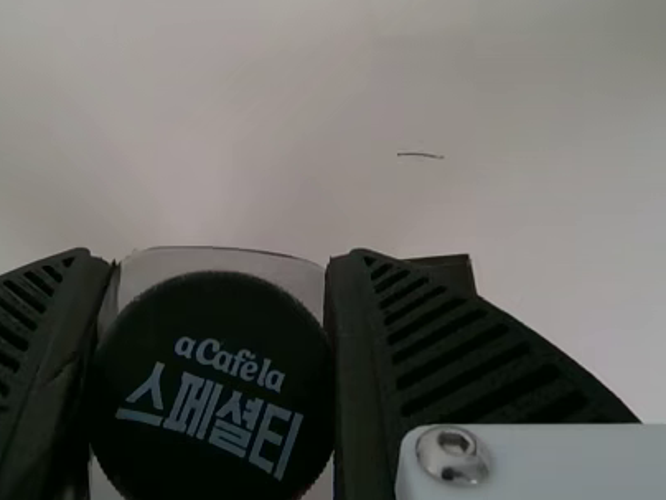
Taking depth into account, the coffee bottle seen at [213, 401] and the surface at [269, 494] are 0.6 in apart.
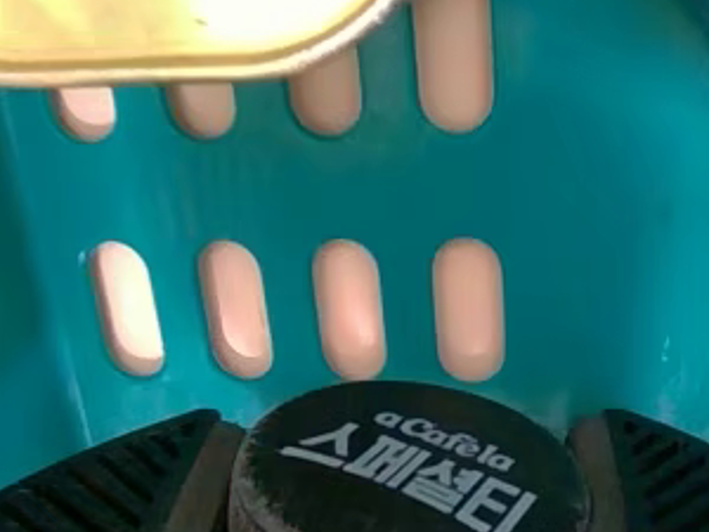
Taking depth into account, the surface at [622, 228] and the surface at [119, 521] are 2.9 in apart.
